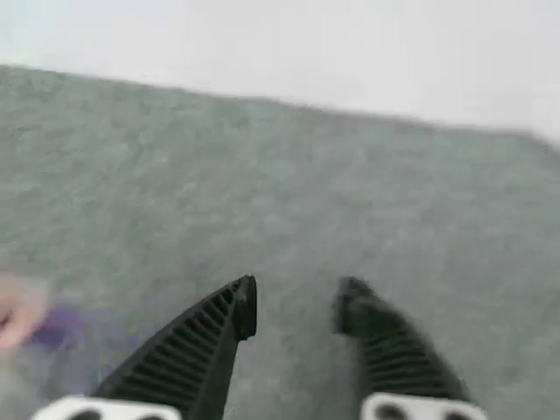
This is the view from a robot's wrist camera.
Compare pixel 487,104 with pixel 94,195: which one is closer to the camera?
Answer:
pixel 94,195
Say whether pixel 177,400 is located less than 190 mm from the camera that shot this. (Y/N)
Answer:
Y
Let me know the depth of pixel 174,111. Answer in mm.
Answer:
402
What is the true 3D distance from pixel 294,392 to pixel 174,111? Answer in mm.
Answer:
288
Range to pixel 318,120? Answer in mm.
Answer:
452
